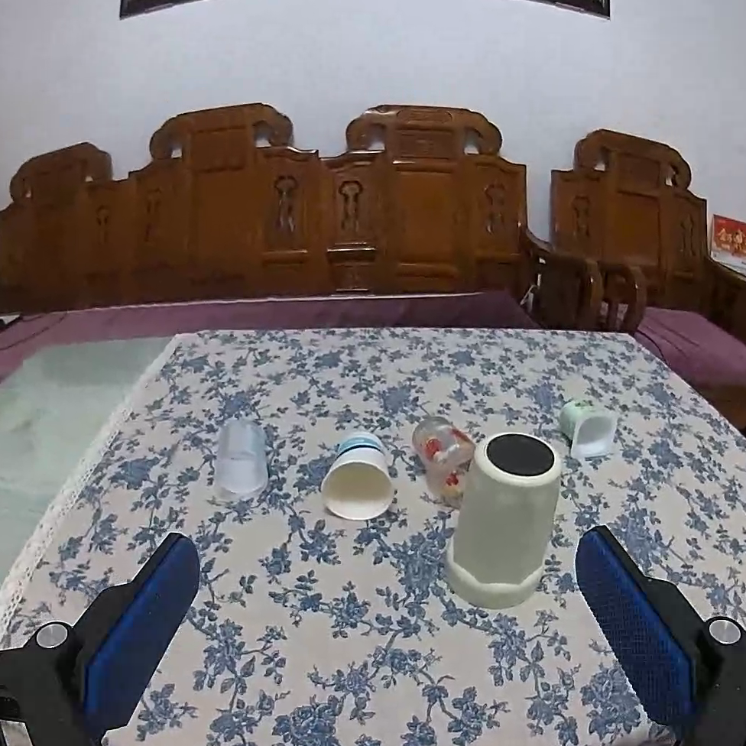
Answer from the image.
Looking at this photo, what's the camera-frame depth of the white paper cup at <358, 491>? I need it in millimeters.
464 mm
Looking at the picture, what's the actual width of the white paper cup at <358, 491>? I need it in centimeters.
6.6 cm
